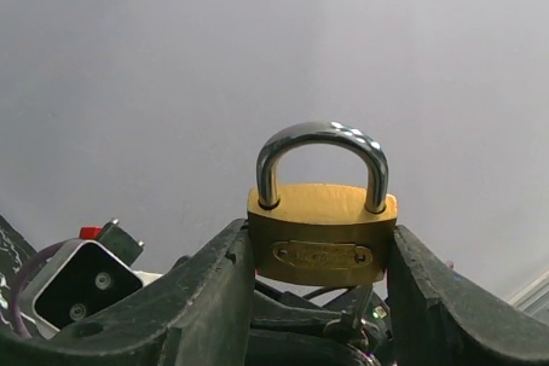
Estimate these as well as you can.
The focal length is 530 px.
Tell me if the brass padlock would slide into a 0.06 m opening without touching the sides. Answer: Yes.
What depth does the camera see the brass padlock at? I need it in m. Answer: 0.126
